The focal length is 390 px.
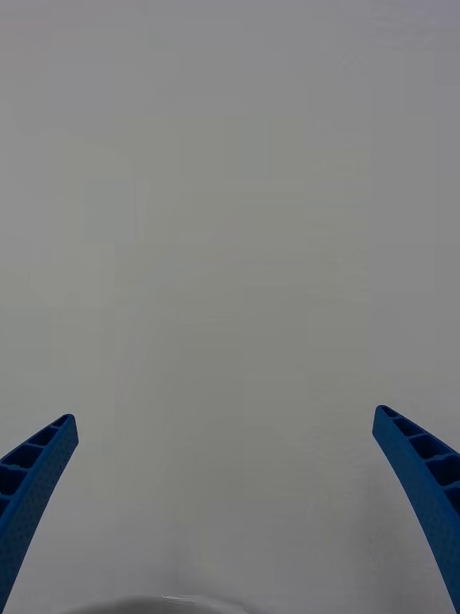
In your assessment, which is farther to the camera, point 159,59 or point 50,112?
point 50,112

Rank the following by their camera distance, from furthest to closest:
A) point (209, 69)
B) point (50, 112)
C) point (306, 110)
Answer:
point (50, 112), point (209, 69), point (306, 110)

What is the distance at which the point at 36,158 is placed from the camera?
0.298 metres

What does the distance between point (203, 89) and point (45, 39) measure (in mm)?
151

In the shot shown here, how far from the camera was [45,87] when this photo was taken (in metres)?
0.299

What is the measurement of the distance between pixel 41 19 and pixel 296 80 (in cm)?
22.2

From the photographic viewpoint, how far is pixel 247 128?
0.813ft

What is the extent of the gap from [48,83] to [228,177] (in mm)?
175

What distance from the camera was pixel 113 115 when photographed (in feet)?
0.897

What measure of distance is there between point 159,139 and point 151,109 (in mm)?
25

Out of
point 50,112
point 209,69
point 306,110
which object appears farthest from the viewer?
point 50,112

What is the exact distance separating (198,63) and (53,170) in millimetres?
130

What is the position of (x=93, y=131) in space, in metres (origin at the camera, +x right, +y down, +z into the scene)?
(-0.098, -0.126, 0.278)

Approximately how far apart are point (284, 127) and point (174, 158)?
73 mm

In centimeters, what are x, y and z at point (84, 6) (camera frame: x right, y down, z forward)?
(-11.4, -23.5, 30.3)

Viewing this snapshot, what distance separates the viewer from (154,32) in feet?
0.916

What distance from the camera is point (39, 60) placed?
11.99 inches

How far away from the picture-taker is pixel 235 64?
258 mm

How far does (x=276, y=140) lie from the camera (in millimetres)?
242

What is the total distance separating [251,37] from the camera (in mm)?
259

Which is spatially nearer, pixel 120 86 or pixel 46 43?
pixel 120 86

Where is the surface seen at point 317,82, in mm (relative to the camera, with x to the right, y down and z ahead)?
(54, -139, 242)

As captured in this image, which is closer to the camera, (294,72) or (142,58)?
(294,72)
